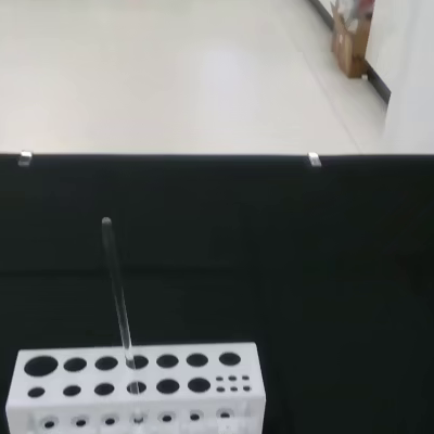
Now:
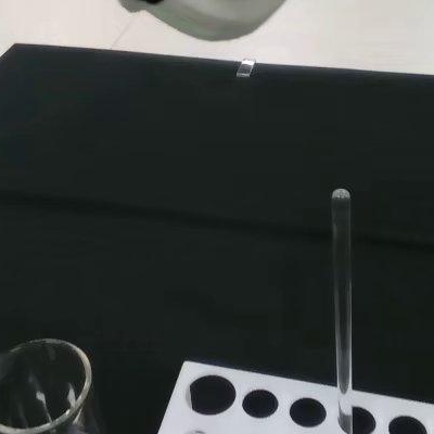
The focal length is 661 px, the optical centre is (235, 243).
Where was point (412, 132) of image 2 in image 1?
[159, 195]
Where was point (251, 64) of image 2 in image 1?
[29, 155]
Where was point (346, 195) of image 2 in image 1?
[109, 221]
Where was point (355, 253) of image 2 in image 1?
[128, 279]
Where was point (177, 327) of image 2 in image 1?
[2, 347]
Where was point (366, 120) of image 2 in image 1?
[125, 190]
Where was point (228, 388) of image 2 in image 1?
[52, 361]
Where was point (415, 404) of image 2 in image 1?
[170, 346]
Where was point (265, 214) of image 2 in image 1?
[58, 262]
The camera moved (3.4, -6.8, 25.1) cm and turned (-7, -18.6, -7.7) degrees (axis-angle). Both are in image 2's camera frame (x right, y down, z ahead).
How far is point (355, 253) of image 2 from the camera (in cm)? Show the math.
Match in image 1: (128, 279)
Lens distortion: small
Without the rotation = (128, 279) rotated by (7, 18.6, 7.7) degrees = (346, 198)
Parallax in y = 198 - 253 = -55 px
Pixels from centre = 198 - 243 = -45 px
Depth = (focal length * move down - pixels from centre * move ahead) / parallax = (661 * (-6.8) - (-45) * 25.1) / (-55) = (-4494.8 - (-1129.5)) / (-55) = -3365.3 / (-55) = 61.2 cm
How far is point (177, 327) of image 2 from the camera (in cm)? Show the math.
Match in image 1: (2, 347)
Lens distortion: small
Without the rotation = (2, 347) rotated by (7, 18.6, 7.7) degrees = (221, 245)
Parallax in y = 245 - 327 = -82 px
Pixels from centre = 245 - 243 = 2 px
Depth = (focal length * move down - pixels from centre * move ahead) / parallax = (661 * (-6.8) - 2 * 25.1) / (-82) = (-4494.8 - 50.2) / (-82) = -4545 / (-82) = 55.4 cm
